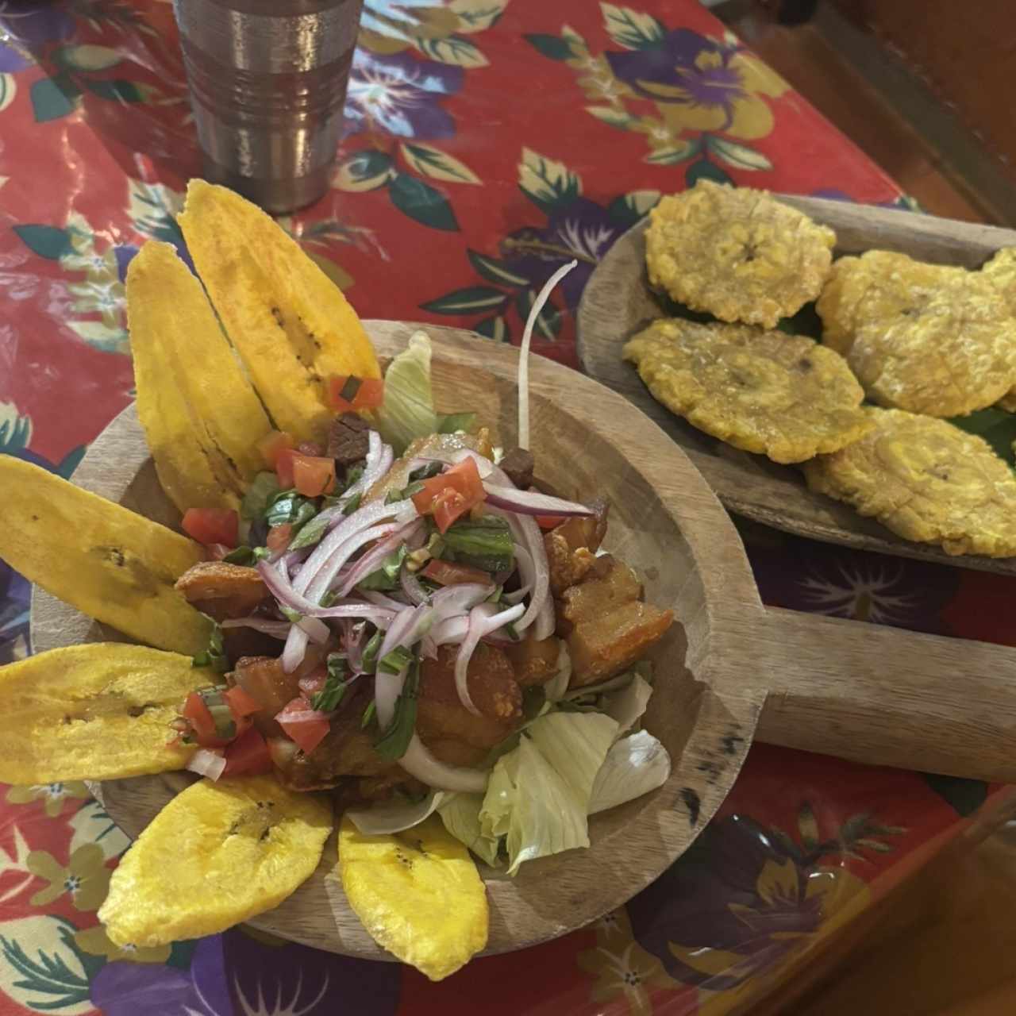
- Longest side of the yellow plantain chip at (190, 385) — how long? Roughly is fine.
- 9 cm
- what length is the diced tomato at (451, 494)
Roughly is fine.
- 2 cm
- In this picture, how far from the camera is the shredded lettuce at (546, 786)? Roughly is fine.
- 46 cm
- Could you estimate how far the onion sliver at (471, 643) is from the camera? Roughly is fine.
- 46 cm
